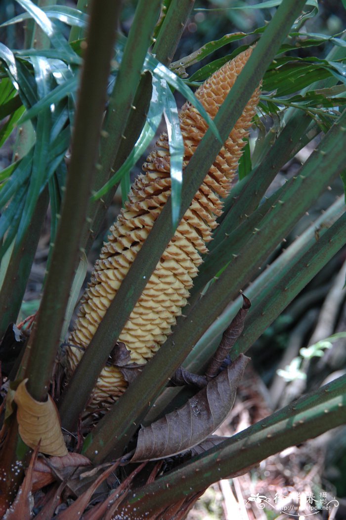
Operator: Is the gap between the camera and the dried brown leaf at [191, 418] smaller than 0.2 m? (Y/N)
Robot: N
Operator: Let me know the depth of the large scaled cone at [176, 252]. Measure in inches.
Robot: 19.6 in
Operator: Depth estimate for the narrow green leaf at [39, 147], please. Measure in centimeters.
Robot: 44.8 cm
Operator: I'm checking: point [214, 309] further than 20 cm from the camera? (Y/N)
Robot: Y
